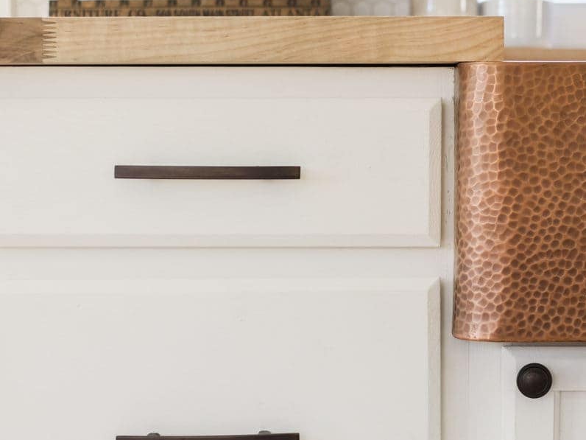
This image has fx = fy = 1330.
Which one's nearer, the hammered copper sink apron or the spot at (107, 1)? -> The hammered copper sink apron
Find the distance between the bronze bar pull handle at (208, 172) and the camera. -> Roughly 1.21 m
Estimate the distance from the camera to the spot at (484, 293). -> Roughly 1.20 m
What's the depth of the spot at (133, 319) in this frame? -> Roughly 1.23 m
The hammered copper sink apron at (538, 202) from the bronze bar pull handle at (208, 172), distance? -> Roughly 0.30 m
